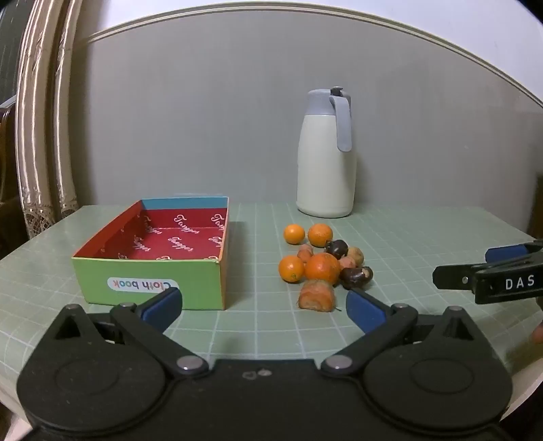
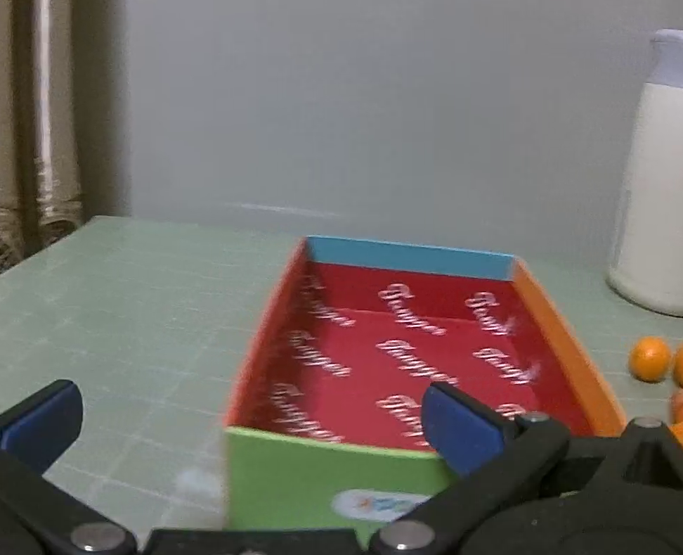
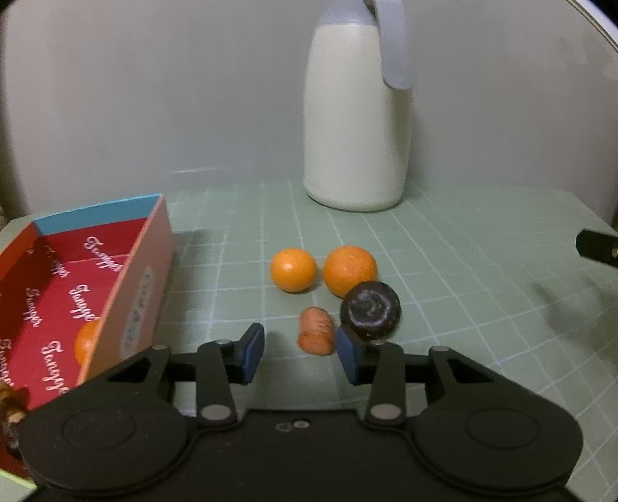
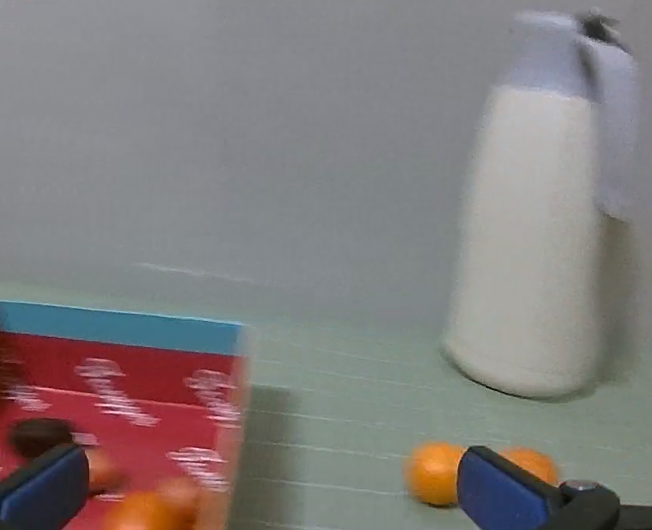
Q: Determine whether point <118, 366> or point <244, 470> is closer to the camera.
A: point <244, 470>
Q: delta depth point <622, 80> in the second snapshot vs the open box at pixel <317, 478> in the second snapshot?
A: 0.340 metres
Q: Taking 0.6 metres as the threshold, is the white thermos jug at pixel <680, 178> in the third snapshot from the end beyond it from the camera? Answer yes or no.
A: no
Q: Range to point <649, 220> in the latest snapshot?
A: 0.516 metres
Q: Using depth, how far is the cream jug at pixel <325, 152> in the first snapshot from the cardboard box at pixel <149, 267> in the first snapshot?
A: 0.383 metres
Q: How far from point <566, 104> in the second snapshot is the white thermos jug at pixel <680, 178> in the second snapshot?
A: 0.183 metres
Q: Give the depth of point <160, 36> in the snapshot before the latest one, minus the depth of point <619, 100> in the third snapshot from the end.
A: -0.236 metres
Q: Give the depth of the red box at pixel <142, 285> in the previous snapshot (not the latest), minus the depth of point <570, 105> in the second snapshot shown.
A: -0.378 metres
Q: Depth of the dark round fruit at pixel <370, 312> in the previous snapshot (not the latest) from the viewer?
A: 0.166 metres
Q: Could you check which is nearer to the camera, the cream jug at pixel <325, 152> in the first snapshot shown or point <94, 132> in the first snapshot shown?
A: the cream jug at pixel <325, 152> in the first snapshot shown
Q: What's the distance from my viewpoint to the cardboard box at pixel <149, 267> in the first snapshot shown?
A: 0.213 metres
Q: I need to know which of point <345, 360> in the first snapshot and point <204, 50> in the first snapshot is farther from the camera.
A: point <204, 50> in the first snapshot
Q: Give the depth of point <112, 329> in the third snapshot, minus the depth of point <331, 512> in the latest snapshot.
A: -0.142 metres
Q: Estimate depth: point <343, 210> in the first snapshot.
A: 0.515 metres
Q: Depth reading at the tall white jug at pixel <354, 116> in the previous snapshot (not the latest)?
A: 0.258 metres
